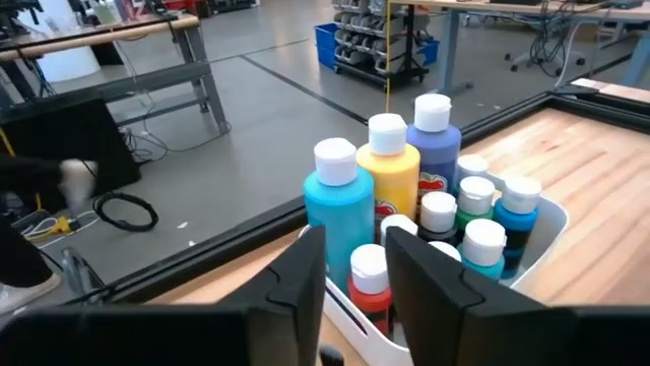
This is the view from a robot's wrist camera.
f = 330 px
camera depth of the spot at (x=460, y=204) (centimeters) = 28
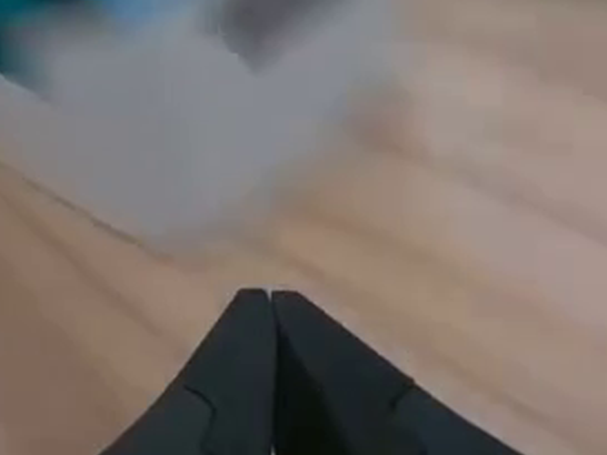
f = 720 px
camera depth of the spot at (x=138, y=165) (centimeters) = 20
